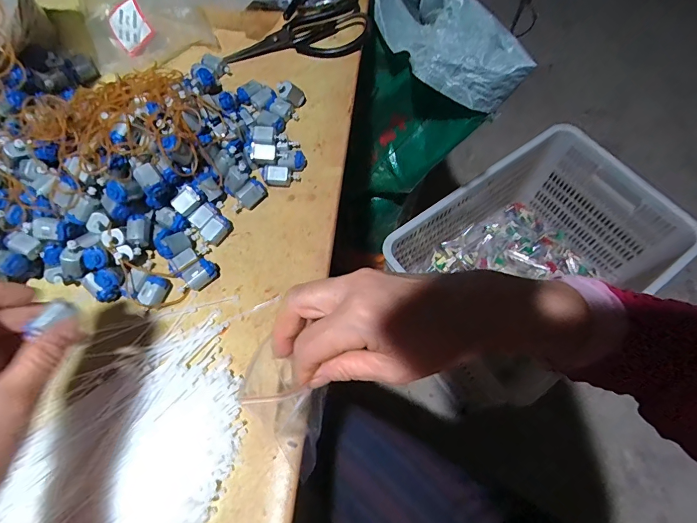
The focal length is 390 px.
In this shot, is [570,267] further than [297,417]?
Yes

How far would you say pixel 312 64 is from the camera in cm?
46.2

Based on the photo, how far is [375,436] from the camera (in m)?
0.49

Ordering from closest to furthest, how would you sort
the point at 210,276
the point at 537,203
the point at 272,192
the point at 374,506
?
1. the point at 210,276
2. the point at 272,192
3. the point at 374,506
4. the point at 537,203

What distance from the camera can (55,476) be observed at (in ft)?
0.94

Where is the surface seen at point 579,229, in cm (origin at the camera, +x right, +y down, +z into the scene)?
(65.5, -9.0, 109.9)

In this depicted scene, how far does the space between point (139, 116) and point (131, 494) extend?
303 mm

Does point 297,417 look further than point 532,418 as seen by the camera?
No

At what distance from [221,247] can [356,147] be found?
1.446 ft

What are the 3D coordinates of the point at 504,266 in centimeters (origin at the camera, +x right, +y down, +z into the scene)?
(39.4, 1.2, 98.2)

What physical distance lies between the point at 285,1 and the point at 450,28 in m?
0.22

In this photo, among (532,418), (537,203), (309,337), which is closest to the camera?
(309,337)

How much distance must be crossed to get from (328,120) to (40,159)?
27.2 cm

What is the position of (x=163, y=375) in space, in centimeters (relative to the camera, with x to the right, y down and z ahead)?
(-15.1, 9.3, 31.6)

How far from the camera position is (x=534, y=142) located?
1.04 metres

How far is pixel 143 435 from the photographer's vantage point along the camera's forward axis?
29.6 centimetres

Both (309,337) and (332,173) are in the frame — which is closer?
(309,337)

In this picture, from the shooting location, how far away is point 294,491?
0.947 feet

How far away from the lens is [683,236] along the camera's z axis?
88.9 centimetres

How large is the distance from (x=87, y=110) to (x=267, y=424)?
331 mm

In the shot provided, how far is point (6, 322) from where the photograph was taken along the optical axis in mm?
239

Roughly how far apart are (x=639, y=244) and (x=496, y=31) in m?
0.85

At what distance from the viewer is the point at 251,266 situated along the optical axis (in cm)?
36.2
